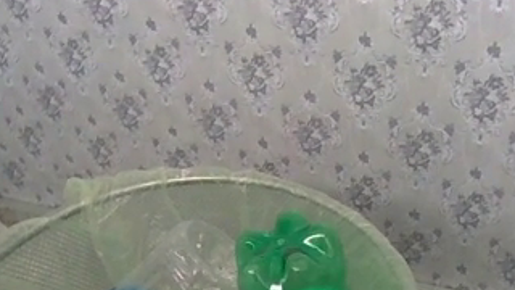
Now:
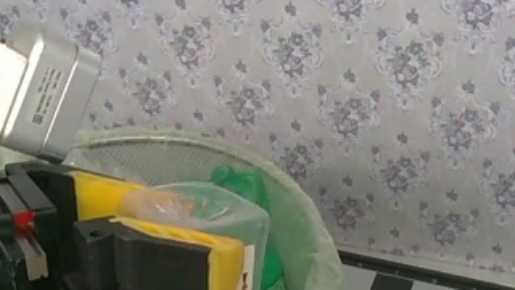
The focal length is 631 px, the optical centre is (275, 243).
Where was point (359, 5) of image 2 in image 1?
[438, 38]
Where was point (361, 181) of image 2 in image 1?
[429, 215]
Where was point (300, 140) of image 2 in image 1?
[367, 172]
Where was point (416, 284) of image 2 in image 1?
out of view
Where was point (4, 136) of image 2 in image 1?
moved
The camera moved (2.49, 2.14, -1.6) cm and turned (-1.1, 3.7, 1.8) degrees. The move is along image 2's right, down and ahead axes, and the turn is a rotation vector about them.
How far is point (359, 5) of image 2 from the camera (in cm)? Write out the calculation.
Same point in image 1: (438, 38)
Lens distortion: small
Corrected for the turn = (438, 38) rotated by (1.1, -3.7, -1.8) degrees = (389, 23)
Shift in x = 389 - 359 = 30 px
Pixels from centre = 389 - 275 = 114 px
Depth = (focal length × move right - pixels from centre × move ahead) / shift = (631 × 2.49 - 114 × (-1.6)) / 30 = (1571.19 - (-182.4)) / 30 = 1753.59 / 30 = 58.5 cm
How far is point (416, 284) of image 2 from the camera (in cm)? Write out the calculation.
Same point in image 1: out of view, so can't triangulate
Depth ≈ 64.4 cm
